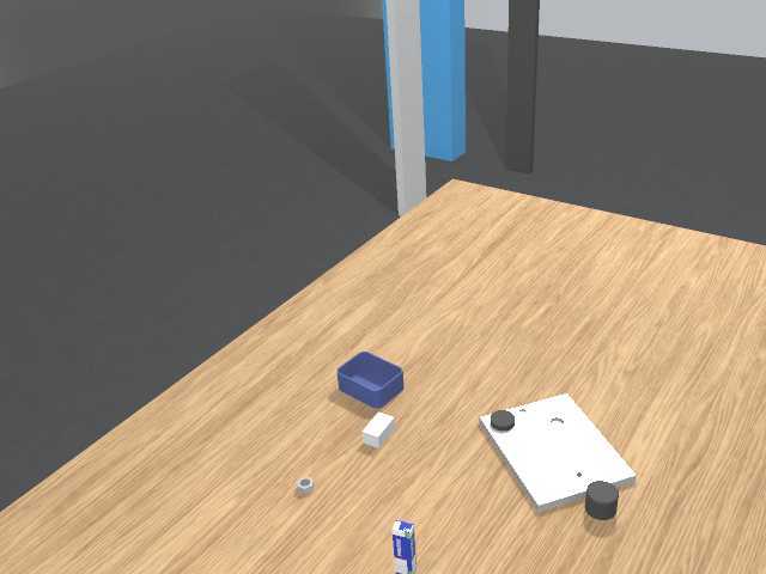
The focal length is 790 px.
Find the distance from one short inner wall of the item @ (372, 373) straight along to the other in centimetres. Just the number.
7.9
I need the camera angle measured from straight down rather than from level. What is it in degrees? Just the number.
58
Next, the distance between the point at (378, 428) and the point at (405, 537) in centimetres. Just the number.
22.9
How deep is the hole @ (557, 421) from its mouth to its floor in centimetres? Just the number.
0.5
